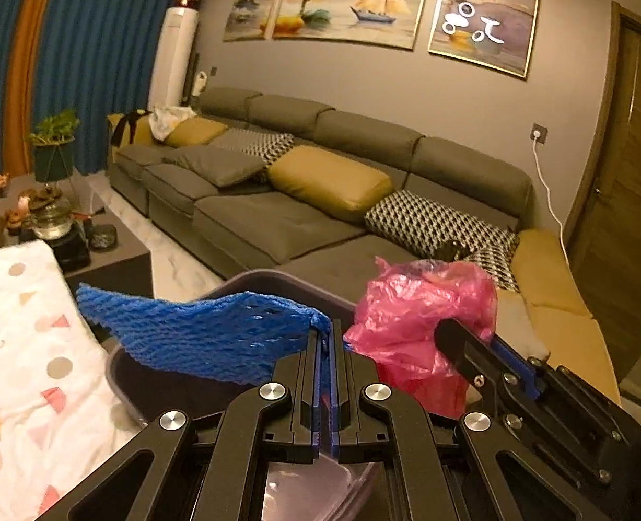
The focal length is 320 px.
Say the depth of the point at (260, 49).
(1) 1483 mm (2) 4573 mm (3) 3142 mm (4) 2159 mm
(4)
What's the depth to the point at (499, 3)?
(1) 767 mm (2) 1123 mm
(2)
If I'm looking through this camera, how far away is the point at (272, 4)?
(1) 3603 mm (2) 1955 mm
(2)
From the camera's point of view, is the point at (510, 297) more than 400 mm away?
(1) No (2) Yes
(2)
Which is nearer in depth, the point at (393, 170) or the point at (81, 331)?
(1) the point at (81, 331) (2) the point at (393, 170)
(1)
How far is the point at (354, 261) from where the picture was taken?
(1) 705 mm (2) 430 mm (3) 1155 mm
(3)
